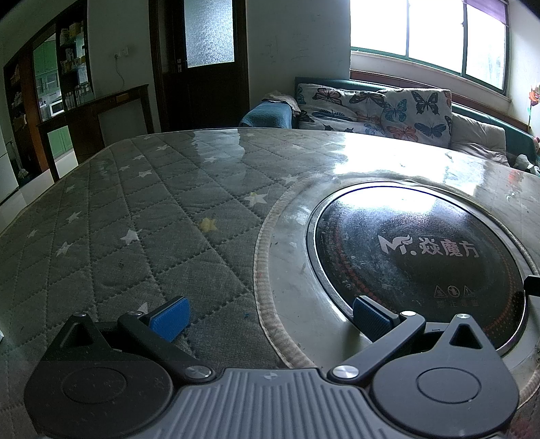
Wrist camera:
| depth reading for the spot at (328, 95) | 156.0 centimetres. |
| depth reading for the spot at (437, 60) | 185.4 centimetres. |
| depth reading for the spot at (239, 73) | 181.5 centimetres. |
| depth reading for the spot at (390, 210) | 25.5 centimetres. |
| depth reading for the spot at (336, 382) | 5.7 centimetres. |
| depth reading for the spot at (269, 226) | 23.2 centimetres. |
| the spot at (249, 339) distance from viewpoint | 14.0 centimetres. |
